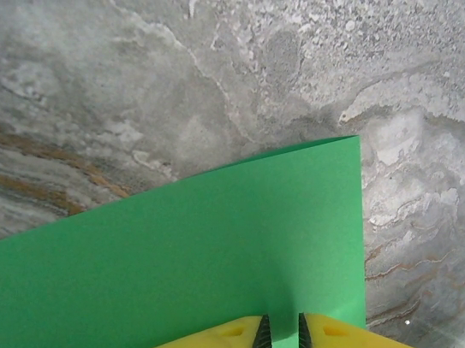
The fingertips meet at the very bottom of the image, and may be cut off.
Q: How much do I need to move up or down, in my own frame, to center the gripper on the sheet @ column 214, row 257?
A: Up: 26 mm.
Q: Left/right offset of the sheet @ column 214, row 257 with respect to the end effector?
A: Left: 16 mm.
